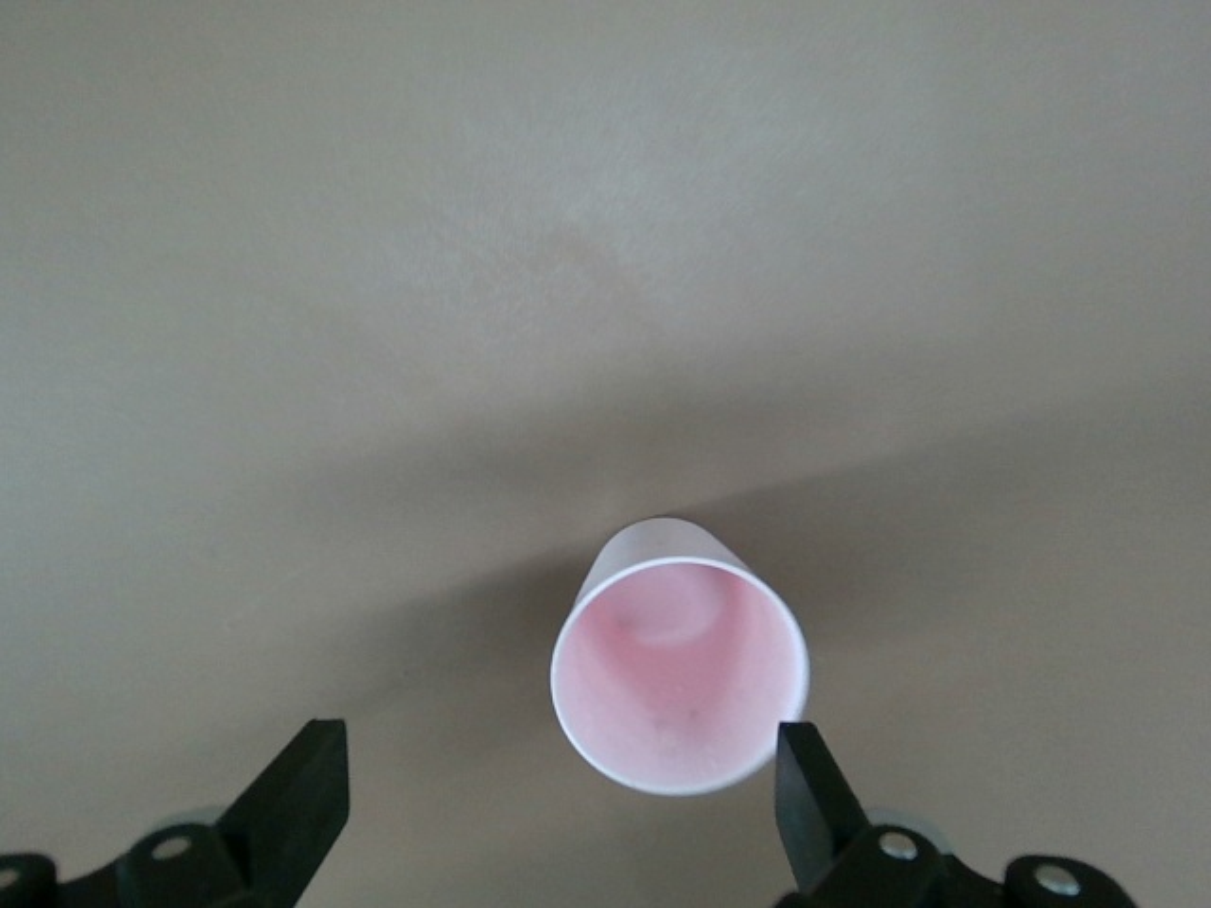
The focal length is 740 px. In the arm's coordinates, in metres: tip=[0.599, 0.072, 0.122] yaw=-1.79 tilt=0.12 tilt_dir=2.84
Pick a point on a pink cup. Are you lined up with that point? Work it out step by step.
Pink cup: at (640, 642)
Where the gripper would land: (588, 551)
Error right in the picture ≈ 0.019 m
Error up in the picture ≈ -0.037 m
Picture right, in the arm's axes = (cos(yaw), sin(yaw)) = (cos(-1.79), sin(-1.79)) = (-0.217, -0.976)
Picture up, in the arm's axes = (-sin(yaw), cos(yaw)) = (0.976, -0.217)
Move = error right × picture right + error up × picture up = 0.019 × (-0.217, -0.976) + (-0.037) × (0.976, -0.217) = (-0.040, -0.011) m
Target = tip + move = (0.599, 0.072) + (-0.040, -0.011) = (0.559, 0.061) m
Distance to move = √((-0.040)² + (-0.011)²) = 0.041 m
Lined up (within 0.02 m)? 0.041 ≥ 0.02, so no
